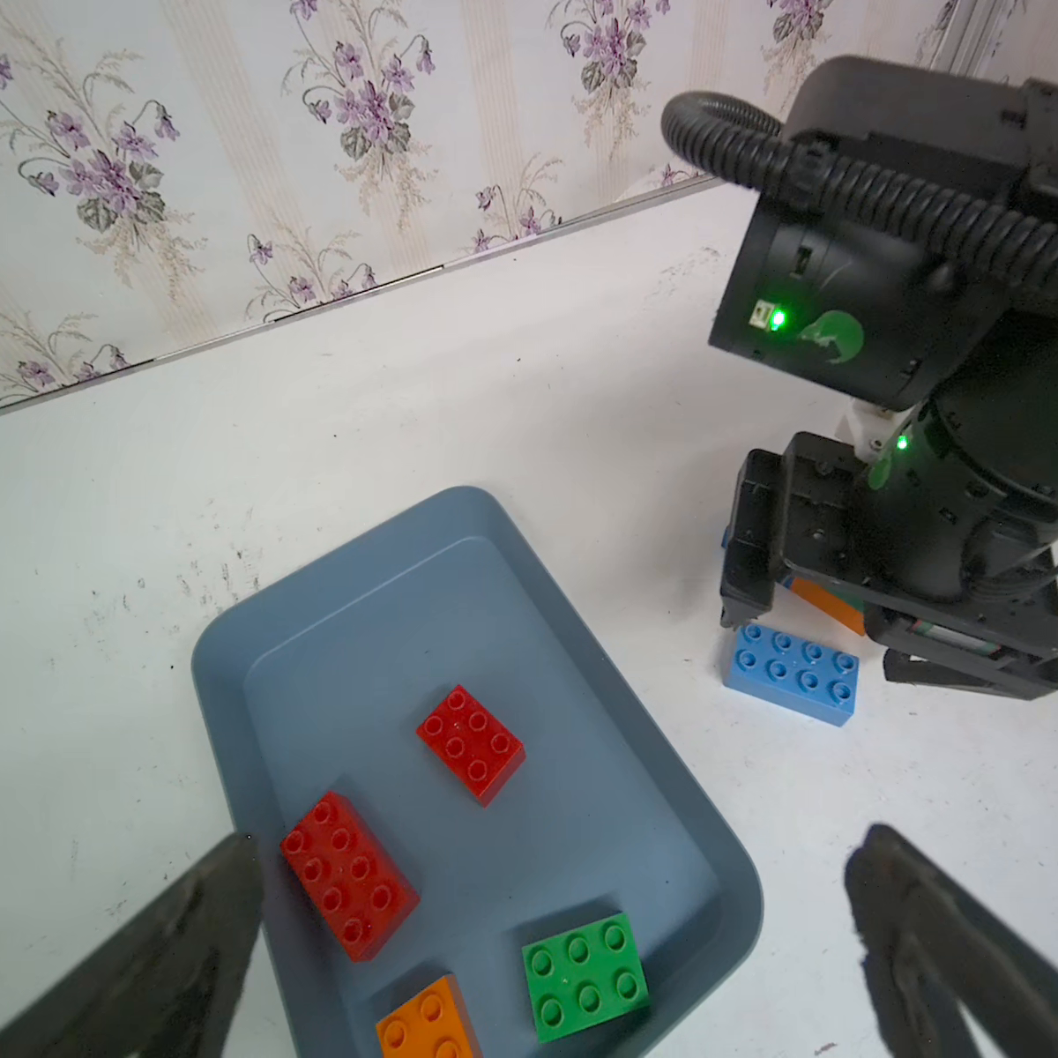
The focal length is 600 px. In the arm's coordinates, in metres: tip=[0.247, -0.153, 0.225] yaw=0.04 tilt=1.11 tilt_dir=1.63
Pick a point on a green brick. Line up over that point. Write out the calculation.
Green brick: at (585, 979)
Where the gripper would land: (585, 941)
Gap right in the image ≈ 0.000 m
Gap up in the image ≈ -0.012 m
Image right, in the arm's axes = (cos(yaw), sin(yaw)) = (cos(0.04), sin(0.04)) = (0.999, 0.040)
Image up, in the arm's axes = (-sin(yaw), cos(yaw)) = (-0.040, 0.999)
Move = gap right · image right + gap up · image up = 0.000 · (0.999, 0.040) + (-0.012) · (-0.040, 0.999) = (0.000, -0.012) m
Goal = tip + move = (0.247, -0.153) + (0.000, -0.012) = (0.247, -0.165) m
Length of the move = √(0.000² + (-0.012)²) = 0.012 m
Already lined up (within 0.02 m)? 0.012 < 0.02, so yes
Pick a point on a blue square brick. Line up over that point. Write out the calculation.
Blue square brick: at (786, 670)
Where the gripper would land: (585, 941)
Gap right in the image ≈ 0.109 m
Gap up in the image ≈ 0.111 m
Image right, in the arm's axes = (cos(yaw), sin(yaw)) = (cos(0.04), sin(0.04)) = (0.999, 0.040)
Image up, in the arm's axes = (-sin(yaw), cos(yaw)) = (-0.040, 0.999)
Move = gap right · image right + gap up · image up = 0.109 · (0.999, 0.040) + 0.111 · (-0.040, 0.999) = (0.104, 0.115) m
Goal = tip + move = (0.247, -0.153) + (0.104, 0.115) = (0.351, -0.038) m
Length of the move = √(0.104² + 0.115²) = 0.155 m
Already lined up (within 0.02 m)? 0.155 ≥ 0.02, so no
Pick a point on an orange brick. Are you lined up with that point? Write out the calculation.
Orange brick: at (433, 1016)
Where the gripper would land: (585, 941)
Gap right in the image ≈ -0.063 m
Gap up in the image ≈ -0.023 m
Image right, in the arm's axes = (cos(yaw), sin(yaw)) = (cos(0.04), sin(0.04)) = (0.999, 0.040)
Image up, in the arm's axes = (-sin(yaw), cos(yaw)) = (-0.040, 0.999)
Move = gap right · image right + gap up · image up = -0.063 · (0.999, 0.040) + (-0.023) · (-0.040, 0.999) = (-0.062, -0.025) m
Goal = tip + move = (0.247, -0.153) + (-0.062, -0.025) = (0.185, -0.178) m
Length of the move = √((-0.062)² + (-0.025)²) = 0.067 m
Lined up (within 0.02 m)? 0.067 ≥ 0.02, so no
